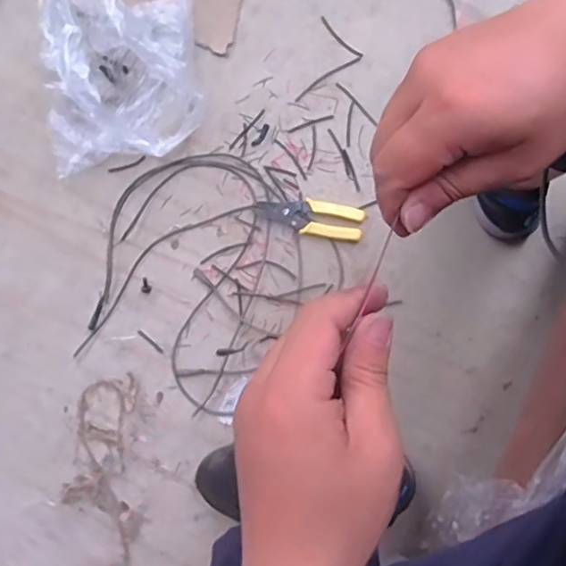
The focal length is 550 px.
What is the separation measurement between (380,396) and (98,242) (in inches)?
26.92

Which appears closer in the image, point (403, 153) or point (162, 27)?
point (403, 153)

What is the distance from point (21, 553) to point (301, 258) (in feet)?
1.808

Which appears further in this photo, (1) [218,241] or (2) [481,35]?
(1) [218,241]

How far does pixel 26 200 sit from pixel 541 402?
76.4cm

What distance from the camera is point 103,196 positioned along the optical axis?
2.751 feet

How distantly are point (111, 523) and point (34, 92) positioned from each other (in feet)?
2.088

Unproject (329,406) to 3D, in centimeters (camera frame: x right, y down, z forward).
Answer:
(1.9, 4.9, 22.5)

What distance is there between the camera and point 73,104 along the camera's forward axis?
78.2 cm

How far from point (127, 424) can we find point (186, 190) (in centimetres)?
34.4

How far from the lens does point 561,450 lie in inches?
21.07

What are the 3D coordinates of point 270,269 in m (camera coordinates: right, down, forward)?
(-0.017, -0.023, 0.814)

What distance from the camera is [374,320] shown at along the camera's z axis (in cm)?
24.6

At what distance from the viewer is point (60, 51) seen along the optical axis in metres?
0.761

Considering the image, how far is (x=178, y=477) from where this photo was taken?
0.800m

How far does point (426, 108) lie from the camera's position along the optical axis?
21.9 cm

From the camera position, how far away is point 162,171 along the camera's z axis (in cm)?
83.4

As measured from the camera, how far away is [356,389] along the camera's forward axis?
24.0 centimetres

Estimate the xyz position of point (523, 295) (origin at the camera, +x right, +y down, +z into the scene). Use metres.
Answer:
(0.348, 0.016, 0.774)

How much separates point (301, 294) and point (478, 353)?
26.9 centimetres

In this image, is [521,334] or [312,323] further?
[521,334]
